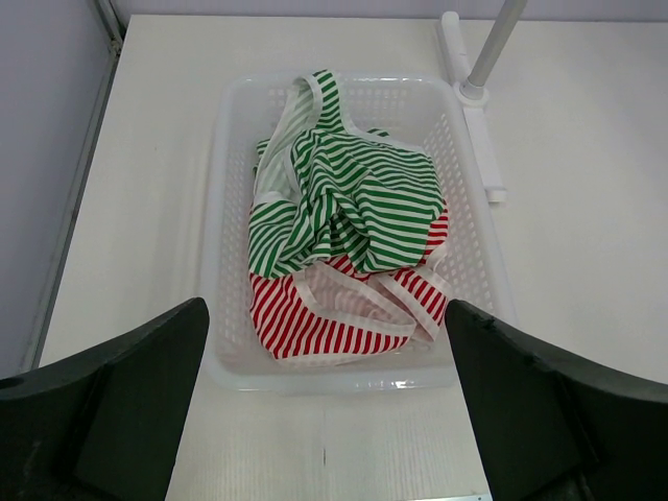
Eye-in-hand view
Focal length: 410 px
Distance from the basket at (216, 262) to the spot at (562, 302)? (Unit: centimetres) Roughly 38.5 centimeters
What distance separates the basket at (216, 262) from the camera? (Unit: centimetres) Roughly 35.8 centimeters
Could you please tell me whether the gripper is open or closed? It is open.
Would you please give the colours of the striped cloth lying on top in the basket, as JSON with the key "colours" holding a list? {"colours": ["green", "white"]}
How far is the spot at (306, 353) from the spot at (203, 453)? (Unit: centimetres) Roughly 13.3 centimeters
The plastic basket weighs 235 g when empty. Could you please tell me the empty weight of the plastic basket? 235 g
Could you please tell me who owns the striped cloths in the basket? I'm sorry, but I can't tell who owns them from the photo.
